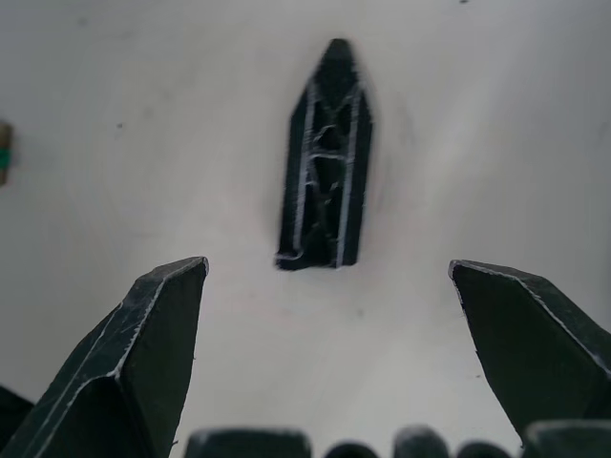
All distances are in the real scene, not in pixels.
How far is the point at x=435, y=47 from the point at x=102, y=339?
~0.118 metres.
the point at x=579, y=400 vs the point at x=409, y=231, which is further away
The point at x=409, y=231.
Depth to the point at x=124, y=433, please.
~0.060 metres.
Which is at less depth: the point at x=102, y=339 or the point at x=387, y=185?
The point at x=102, y=339.
Please give distance of the point at x=124, y=433 from the point at x=385, y=286.
~0.092 metres.
distance from camera to the point at x=385, y=286?
~0.130 metres.
Give an estimate of the distance between the point at x=579, y=400 and the point at x=387, y=185.
~0.080 metres.
